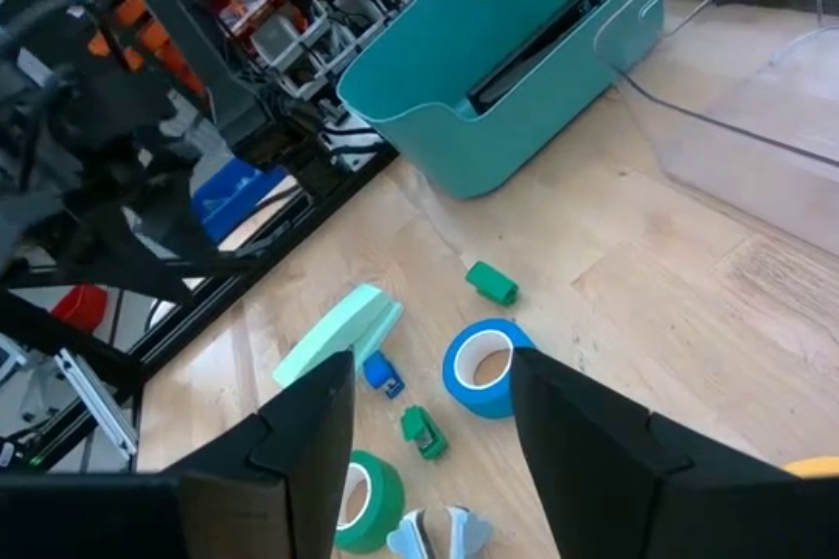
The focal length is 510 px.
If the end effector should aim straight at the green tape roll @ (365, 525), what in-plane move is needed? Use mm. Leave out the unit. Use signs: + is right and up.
[-22, -194]
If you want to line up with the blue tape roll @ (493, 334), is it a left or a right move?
right
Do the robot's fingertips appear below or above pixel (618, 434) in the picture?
above
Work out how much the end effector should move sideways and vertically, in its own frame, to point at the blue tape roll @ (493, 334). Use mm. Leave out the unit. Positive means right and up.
[62, -95]
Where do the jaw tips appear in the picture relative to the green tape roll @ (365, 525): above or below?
above
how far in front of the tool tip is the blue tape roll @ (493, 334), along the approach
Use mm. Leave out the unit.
209
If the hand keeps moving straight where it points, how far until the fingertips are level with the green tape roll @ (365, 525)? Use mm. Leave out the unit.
143
